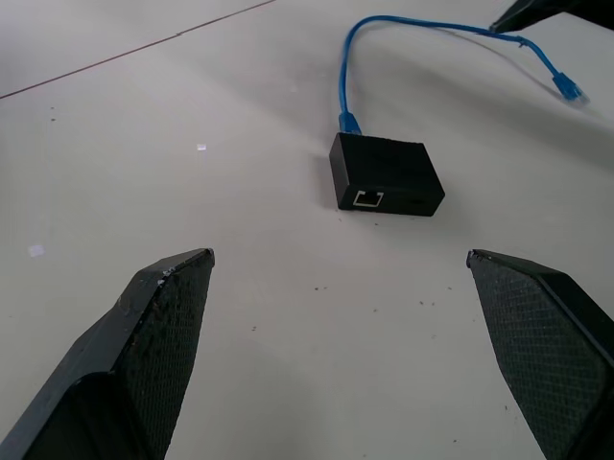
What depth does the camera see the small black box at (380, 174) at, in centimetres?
18.0
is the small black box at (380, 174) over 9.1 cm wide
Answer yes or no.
No.
